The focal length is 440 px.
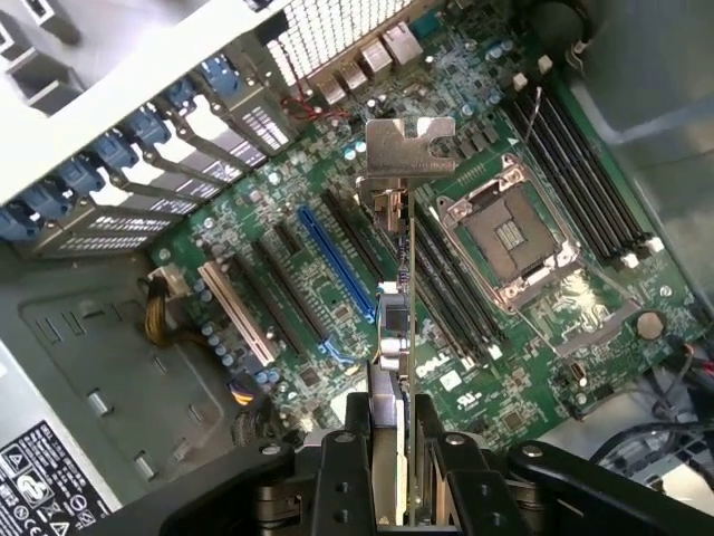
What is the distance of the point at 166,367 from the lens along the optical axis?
280mm

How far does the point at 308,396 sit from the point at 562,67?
0.983ft

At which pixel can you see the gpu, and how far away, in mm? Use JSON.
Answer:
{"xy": [408, 335], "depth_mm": 143}

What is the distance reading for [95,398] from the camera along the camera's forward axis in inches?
8.30

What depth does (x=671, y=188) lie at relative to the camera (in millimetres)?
279

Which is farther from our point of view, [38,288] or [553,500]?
[38,288]

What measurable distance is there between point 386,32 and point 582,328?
0.25 m

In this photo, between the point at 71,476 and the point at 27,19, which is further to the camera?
the point at 27,19

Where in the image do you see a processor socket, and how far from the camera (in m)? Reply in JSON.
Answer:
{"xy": [518, 235], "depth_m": 0.318}

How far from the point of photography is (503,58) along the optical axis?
310mm

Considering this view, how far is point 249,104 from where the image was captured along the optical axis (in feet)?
0.70

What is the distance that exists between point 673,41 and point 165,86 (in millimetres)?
238

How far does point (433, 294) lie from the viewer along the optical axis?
0.32m

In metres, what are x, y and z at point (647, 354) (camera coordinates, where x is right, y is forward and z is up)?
(0.216, 0.322, -0.060)

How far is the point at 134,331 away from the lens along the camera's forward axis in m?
0.27

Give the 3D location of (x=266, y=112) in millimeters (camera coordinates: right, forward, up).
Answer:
(-49, 238, 88)

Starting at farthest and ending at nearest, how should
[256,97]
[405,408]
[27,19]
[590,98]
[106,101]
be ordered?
1. [27,19]
2. [590,98]
3. [256,97]
4. [106,101]
5. [405,408]

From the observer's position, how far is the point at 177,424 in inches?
10.10

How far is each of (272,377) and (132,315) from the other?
0.11 meters
